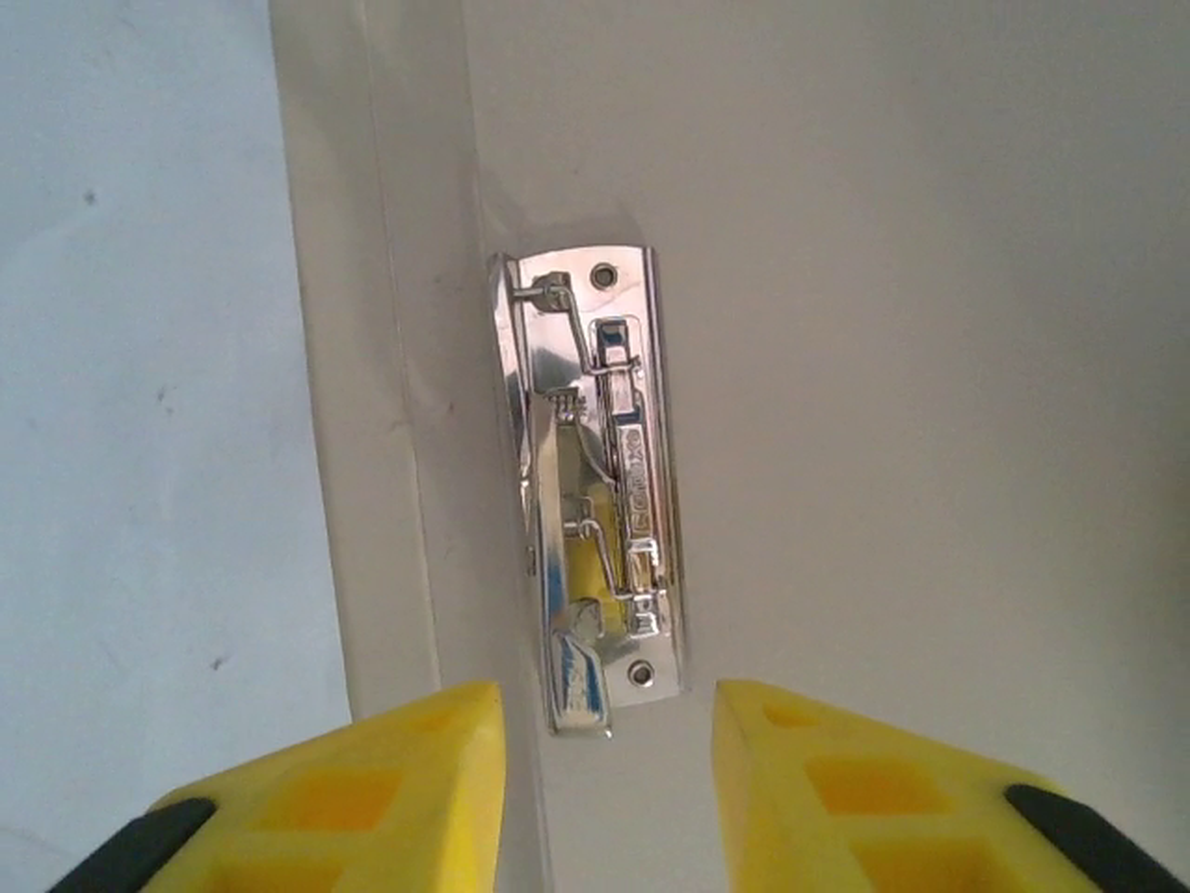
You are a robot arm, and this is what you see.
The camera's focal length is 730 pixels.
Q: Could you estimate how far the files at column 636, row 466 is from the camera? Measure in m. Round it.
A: 0.16 metres
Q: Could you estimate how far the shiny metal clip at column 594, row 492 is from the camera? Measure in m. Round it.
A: 0.16 metres
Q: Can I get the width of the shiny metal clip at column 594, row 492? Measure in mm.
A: 34 millimetres
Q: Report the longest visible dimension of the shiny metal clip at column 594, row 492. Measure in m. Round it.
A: 0.10 metres
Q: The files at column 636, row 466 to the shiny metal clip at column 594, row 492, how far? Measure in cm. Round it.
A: 1 centimetre
